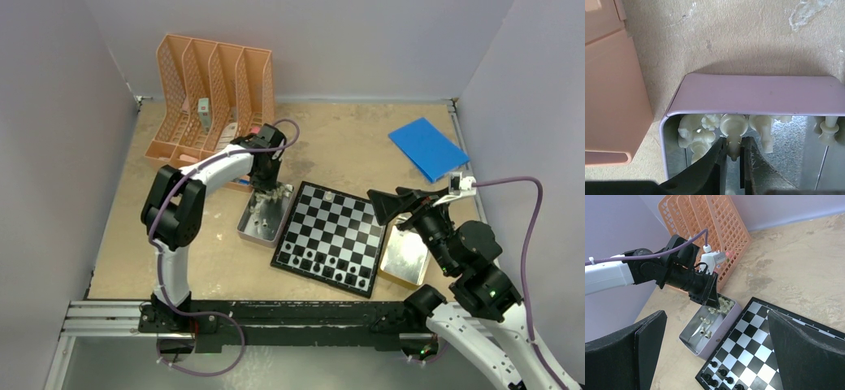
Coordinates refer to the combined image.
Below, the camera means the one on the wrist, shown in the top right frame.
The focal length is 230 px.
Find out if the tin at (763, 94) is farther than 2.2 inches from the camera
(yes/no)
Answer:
Yes.
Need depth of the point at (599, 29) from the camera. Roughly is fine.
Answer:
It's about 5 inches away.
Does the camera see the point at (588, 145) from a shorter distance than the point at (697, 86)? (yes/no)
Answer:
Yes.
